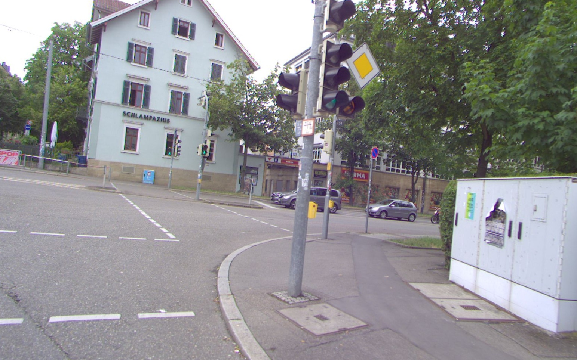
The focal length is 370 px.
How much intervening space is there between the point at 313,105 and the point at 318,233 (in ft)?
24.8

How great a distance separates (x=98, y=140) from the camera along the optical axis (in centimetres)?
2958

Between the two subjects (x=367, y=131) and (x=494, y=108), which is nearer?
(x=494, y=108)

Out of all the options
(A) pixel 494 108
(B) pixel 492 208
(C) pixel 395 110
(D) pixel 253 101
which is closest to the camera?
(B) pixel 492 208

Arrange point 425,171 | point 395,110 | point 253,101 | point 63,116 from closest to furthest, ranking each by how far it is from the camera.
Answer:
1. point 395,110
2. point 253,101
3. point 425,171
4. point 63,116

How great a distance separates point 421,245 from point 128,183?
974 inches

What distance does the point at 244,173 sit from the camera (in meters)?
30.2

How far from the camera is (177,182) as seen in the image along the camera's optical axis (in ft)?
105

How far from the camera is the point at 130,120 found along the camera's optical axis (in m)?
30.5

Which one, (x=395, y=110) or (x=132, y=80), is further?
(x=132, y=80)

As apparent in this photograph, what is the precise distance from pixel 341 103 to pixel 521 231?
2.79m

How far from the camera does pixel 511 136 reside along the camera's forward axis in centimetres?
554

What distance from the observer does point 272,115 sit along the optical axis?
92.7 feet

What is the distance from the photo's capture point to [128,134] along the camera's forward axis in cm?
3060

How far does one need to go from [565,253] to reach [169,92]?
3160 centimetres

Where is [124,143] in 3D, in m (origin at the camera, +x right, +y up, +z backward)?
(-13.00, 2.83, -30.39)

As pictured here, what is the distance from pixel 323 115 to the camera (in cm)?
438

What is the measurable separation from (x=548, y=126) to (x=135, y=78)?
1214 inches

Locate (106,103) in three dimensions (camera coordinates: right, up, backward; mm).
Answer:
(-14116, 5731, -29701)

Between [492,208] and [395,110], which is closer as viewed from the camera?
[492,208]

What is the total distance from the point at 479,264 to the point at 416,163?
109ft

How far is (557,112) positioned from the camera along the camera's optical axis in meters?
5.31

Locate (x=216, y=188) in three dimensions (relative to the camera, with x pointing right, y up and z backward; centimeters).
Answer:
(-632, -71, -3331)
